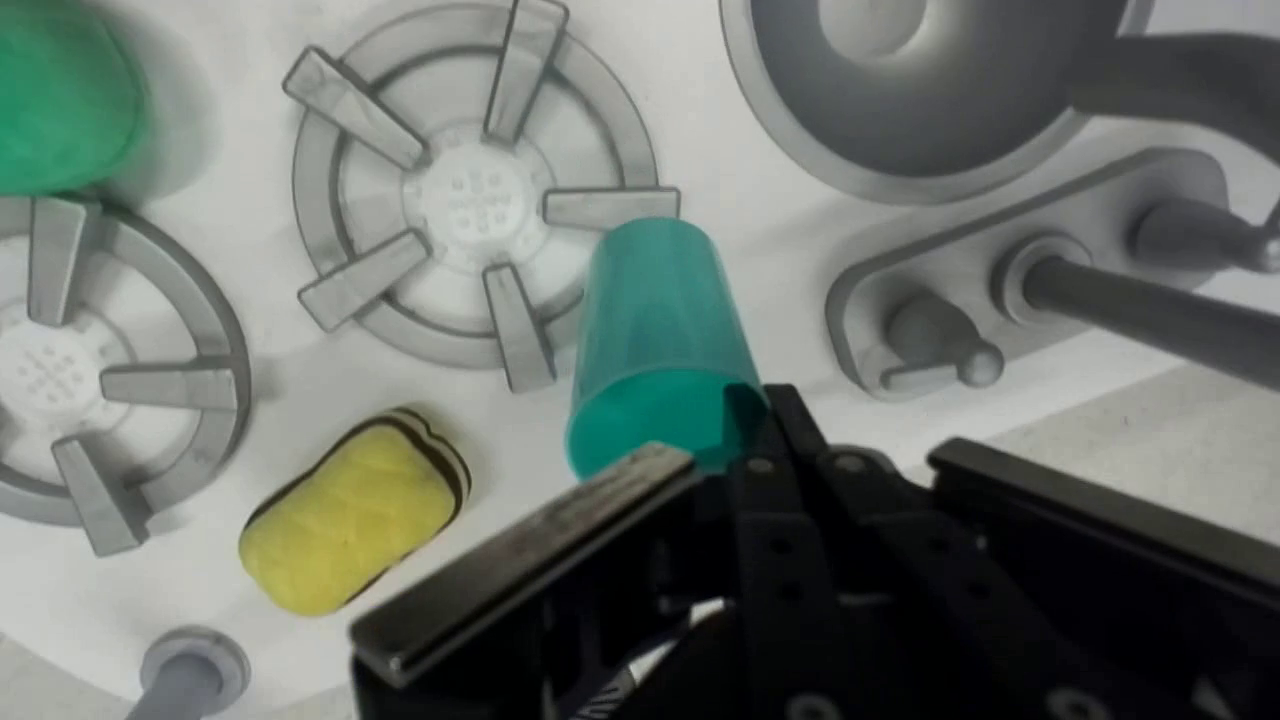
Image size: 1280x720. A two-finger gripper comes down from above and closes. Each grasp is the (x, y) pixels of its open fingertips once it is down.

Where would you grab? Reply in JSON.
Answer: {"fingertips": [[185, 427], [190, 323]]}

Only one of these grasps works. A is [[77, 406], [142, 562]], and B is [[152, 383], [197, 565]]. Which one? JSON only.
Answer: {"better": "A", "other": "misses"}

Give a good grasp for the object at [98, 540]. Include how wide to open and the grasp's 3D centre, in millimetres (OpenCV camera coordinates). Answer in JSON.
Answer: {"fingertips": [[66, 498], [158, 474]], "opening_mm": 38, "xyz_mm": [-208, 48, 288]}

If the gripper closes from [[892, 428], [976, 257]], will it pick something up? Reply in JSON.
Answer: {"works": true}

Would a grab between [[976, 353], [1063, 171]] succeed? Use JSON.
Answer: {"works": false, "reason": "finger_hits_object"}

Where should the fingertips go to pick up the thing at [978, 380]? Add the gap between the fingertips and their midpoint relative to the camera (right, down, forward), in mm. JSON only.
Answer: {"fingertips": [[882, 364], [1004, 348]], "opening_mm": 44, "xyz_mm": [107, -2, 261]}

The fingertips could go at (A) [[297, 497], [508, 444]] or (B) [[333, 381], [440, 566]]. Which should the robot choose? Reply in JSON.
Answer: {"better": "B", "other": "finger_hits_object"}

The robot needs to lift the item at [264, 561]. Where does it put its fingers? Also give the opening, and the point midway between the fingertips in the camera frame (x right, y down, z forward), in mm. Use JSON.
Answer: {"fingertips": [[299, 433], [419, 556]], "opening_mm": 68, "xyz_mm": [-109, 52, 285]}

